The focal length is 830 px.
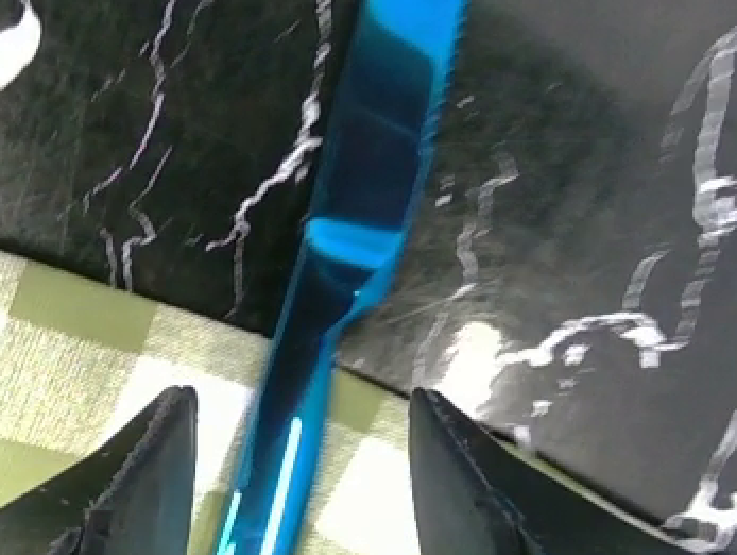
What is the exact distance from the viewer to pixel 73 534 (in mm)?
81

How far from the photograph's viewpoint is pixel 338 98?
157 mm

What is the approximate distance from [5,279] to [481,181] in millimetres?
93

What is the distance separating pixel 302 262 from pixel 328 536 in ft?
0.19

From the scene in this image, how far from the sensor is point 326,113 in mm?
157

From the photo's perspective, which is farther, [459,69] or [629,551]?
[459,69]

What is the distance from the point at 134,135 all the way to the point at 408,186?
0.05 meters

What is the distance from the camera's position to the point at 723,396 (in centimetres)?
19.3

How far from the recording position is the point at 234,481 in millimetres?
167

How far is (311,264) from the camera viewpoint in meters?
0.16

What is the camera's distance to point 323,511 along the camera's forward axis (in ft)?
0.56

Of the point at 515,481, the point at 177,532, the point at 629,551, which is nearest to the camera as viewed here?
the point at 629,551

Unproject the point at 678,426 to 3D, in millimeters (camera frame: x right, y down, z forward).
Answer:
(70, 34, 193)

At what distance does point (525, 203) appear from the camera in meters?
0.17

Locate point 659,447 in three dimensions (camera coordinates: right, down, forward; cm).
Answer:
(6.6, 3.9, 19.3)

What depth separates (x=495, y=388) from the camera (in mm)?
181

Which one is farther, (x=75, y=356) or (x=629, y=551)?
(x=75, y=356)

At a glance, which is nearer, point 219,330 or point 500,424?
point 219,330

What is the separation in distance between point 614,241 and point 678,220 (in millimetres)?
14

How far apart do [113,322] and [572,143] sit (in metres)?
0.10

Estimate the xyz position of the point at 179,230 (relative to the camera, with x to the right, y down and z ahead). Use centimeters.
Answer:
(-3.6, -0.9, 15.7)

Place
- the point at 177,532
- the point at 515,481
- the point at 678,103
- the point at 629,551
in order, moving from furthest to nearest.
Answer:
the point at 678,103 → the point at 177,532 → the point at 515,481 → the point at 629,551

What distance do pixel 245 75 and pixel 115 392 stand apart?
0.07 meters
